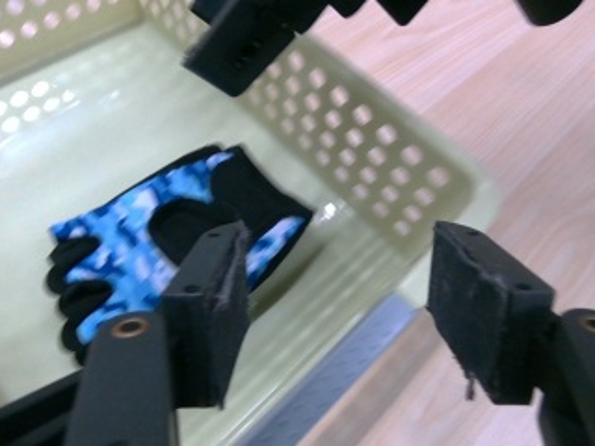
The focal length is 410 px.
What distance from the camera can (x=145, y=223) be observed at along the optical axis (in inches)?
7.91

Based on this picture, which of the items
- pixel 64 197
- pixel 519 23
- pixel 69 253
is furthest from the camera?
pixel 519 23

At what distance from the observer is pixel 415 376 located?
200 mm

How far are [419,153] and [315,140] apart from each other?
7.1cm

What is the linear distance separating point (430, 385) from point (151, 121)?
0.739ft

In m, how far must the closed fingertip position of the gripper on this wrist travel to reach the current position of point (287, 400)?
0.047

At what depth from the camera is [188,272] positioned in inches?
3.17

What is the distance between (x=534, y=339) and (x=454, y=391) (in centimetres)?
14.8

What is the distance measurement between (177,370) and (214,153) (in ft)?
0.548

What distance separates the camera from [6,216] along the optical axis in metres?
0.224

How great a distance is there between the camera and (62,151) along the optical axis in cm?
24.6

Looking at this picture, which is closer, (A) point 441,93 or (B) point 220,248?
(B) point 220,248

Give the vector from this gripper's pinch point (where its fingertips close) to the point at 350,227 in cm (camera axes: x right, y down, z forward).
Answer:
(1.8, -0.5, 12.3)

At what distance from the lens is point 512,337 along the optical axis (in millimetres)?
70

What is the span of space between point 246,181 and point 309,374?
120mm

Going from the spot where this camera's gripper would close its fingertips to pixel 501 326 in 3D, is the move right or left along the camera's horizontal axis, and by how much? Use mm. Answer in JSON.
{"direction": "right", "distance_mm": 23}

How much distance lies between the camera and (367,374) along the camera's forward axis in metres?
0.199

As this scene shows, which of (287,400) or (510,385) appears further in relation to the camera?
(287,400)

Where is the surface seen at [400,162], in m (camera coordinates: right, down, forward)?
(0.049, -0.029, 0.190)

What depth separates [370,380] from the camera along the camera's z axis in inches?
7.80

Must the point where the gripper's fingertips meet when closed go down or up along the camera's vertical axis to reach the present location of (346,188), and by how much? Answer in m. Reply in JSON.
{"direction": "up", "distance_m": 0.028}

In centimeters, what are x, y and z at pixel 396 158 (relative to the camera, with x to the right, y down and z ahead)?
(4.7, -3.0, 18.9)

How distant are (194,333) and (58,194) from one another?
20.1 cm

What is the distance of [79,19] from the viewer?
277 mm

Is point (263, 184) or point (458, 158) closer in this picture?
point (458, 158)

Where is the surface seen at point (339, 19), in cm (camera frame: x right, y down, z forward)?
(3.3, -16.2, 31.9)

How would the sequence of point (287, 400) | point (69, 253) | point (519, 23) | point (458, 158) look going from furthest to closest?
point (519, 23) > point (69, 253) > point (458, 158) > point (287, 400)
